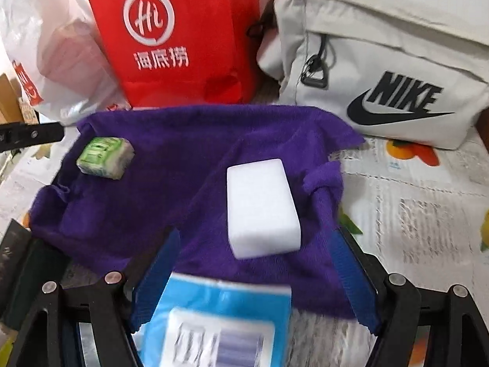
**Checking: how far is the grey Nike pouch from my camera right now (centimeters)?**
21.5 centimeters

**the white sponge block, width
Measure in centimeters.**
5.2 centimeters

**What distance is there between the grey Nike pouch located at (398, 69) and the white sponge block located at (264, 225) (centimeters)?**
21.7 centimeters

